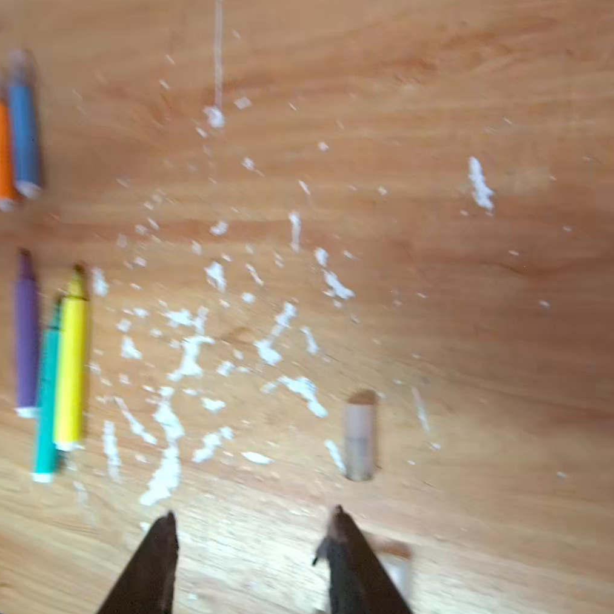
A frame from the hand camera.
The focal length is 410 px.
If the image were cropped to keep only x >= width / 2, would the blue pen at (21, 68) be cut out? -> Yes.
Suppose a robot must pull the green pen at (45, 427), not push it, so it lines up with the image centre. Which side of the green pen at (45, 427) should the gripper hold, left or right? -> Right.
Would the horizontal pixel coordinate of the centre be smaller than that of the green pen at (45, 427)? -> No.
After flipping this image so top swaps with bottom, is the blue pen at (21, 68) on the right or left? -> Left.
